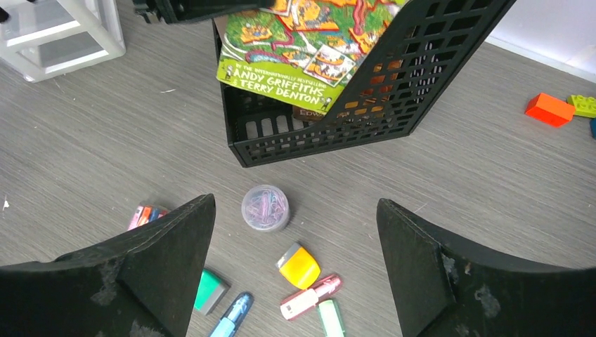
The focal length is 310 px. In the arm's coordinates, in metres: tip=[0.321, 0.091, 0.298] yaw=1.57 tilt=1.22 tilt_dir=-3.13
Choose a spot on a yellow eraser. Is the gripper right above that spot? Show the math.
Yellow eraser: pixel (296, 265)
Spot straight below the gripper: (303, 250)
Offset right in the image ≈ -0.009 m
Offset up in the image ≈ -0.019 m
Image right, in the arm's axes = (cos(yaw), sin(yaw)) = (cos(1.57), sin(1.57)) = (0.001, 1.000)
Image up, in the arm's axes = (-sin(yaw), cos(yaw)) = (-1.000, 0.001)
Move = offset right × image right + offset up × image up = -0.009 × (0.001, 1.000) + (-0.019) × (-1.000, 0.001) = (0.019, -0.009) m
Goal = tip + move = (0.321, 0.091) + (0.019, -0.009) = (0.340, 0.082) m
Distance to move = √(0.019² + (-0.009)²) = 0.021 m
Lined up (within 0.02 m)? 0.021 ≥ 0.02, so no
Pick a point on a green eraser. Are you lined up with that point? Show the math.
Green eraser: pixel (211, 291)
Spot straight below the gripper: (303, 250)
Offset right in the image ≈ -0.117 m
Offset up in the image ≈ -0.052 m
Image right, in the arm's axes = (cos(yaw), sin(yaw)) = (cos(1.57), sin(1.57)) = (0.001, 1.000)
Image up, in the arm's axes = (-sin(yaw), cos(yaw)) = (-1.000, 0.001)
Move = offset right × image right + offset up × image up = -0.117 × (0.001, 1.000) + (-0.052) × (-1.000, 0.001) = (0.052, -0.117) m
Goal = tip + move = (0.321, 0.091) + (0.052, -0.117) = (0.373, -0.026) m
Distance to move = √(0.052² + (-0.117)²) = 0.128 m
Lined up (within 0.02 m)? 0.128 ≥ 0.02, so no
